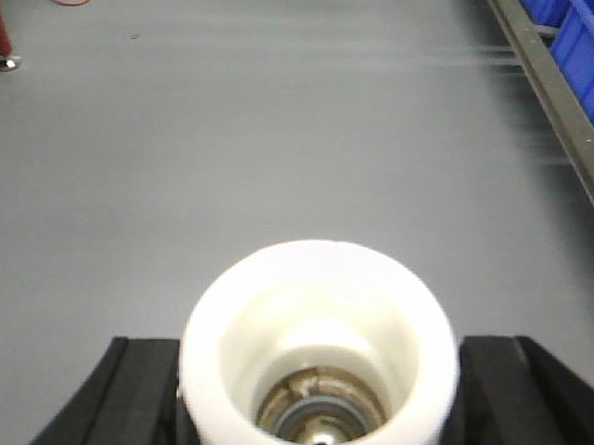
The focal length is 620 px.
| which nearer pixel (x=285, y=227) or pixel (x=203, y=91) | Pixel (x=285, y=227) |
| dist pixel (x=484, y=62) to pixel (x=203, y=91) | 3.1 ft |
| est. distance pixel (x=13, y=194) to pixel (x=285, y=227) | 2.4 ft |
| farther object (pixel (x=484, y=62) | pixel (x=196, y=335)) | Pixel (x=484, y=62) |
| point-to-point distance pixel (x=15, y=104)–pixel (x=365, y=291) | 6.7 ft |
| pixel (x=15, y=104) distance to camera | 6.3 ft |
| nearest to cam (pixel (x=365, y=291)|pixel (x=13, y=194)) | Pixel (x=365, y=291) |
